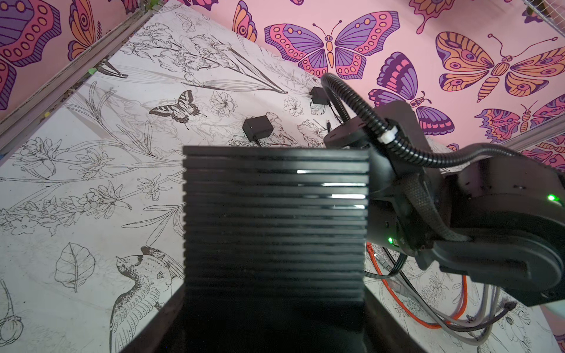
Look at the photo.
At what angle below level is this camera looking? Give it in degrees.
52°
